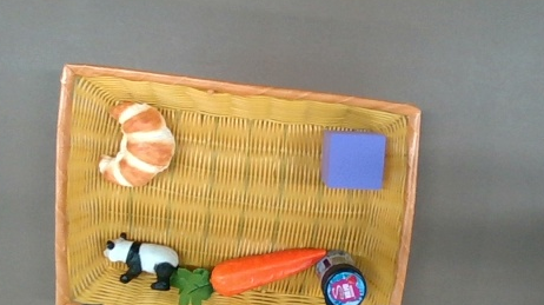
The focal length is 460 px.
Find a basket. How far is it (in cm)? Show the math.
Location: (243, 191)
Edges: (56, 186), (411, 227)
Apparent size = √((411 − 56)² + (227 − 186)²) = 357 px
Physical size ≈ 39.5 cm
Distance = focal length × physical size / apparent size = 460 × 39.5 / 357 = 50.9 cm
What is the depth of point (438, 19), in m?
0.549
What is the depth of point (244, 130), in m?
0.557
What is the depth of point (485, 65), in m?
0.555
